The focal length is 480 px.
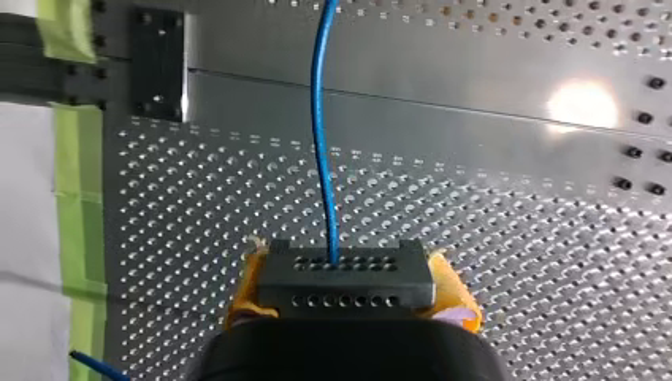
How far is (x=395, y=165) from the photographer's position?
45.7 centimetres

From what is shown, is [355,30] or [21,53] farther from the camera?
[21,53]

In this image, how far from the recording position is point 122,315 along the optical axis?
1.762 feet

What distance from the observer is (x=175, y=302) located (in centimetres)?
52.6

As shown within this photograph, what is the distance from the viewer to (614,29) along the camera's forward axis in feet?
1.32

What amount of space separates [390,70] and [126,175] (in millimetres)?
284

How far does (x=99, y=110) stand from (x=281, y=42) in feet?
0.64

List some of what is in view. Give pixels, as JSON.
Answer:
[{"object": "cable", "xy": [320, 119]}, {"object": "black connector block", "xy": [346, 288]}]

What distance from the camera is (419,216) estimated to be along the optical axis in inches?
18.46

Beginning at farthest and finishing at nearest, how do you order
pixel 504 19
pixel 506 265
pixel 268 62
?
pixel 506 265
pixel 268 62
pixel 504 19

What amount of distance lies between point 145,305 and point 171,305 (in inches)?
1.22

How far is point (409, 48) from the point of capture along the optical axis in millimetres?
424

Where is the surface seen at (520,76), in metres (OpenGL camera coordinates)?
(0.161, 0.112, -0.422)

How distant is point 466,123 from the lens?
43.8 cm

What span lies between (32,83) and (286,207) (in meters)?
0.28

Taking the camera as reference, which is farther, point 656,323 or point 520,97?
point 656,323

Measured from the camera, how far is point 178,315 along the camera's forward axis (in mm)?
530

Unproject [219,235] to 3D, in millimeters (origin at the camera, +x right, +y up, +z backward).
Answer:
(-123, -33, -497)
